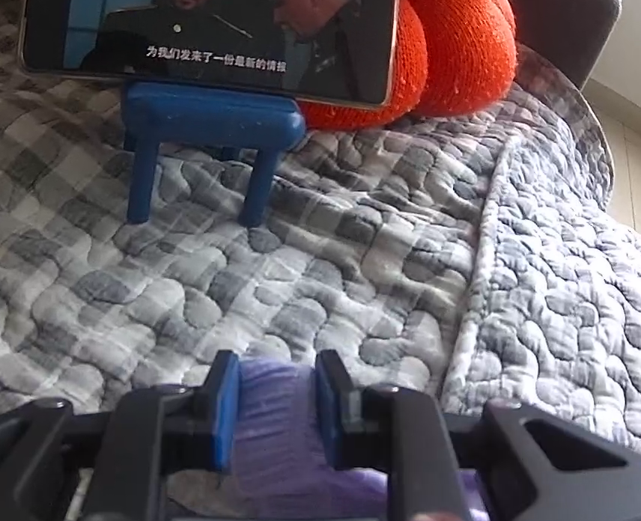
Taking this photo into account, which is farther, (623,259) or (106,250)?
(623,259)

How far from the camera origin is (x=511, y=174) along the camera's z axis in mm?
333

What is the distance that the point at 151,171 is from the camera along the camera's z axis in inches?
8.64

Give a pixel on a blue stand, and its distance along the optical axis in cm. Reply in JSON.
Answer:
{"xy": [213, 115], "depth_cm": 20.8}

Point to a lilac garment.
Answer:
(278, 416)

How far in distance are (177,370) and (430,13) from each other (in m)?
0.258

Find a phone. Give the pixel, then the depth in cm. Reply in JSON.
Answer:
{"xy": [207, 13], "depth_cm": 20.8}

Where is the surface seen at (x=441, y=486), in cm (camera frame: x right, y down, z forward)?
(1.7, 3.2, 7.3)

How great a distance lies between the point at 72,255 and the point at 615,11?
52.1 centimetres

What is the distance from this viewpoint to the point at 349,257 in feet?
0.812

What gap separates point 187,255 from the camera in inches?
8.91

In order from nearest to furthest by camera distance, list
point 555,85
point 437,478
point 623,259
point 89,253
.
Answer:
point 437,478
point 89,253
point 623,259
point 555,85

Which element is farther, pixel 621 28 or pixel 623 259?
pixel 621 28

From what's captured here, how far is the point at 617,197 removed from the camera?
1.350m

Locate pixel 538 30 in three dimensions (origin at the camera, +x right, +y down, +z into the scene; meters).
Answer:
(0.219, -0.223, 0.491)

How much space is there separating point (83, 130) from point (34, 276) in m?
0.090

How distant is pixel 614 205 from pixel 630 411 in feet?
4.220

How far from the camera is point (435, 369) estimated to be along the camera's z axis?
0.215m

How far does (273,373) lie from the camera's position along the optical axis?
0.153m

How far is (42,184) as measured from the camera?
0.226m
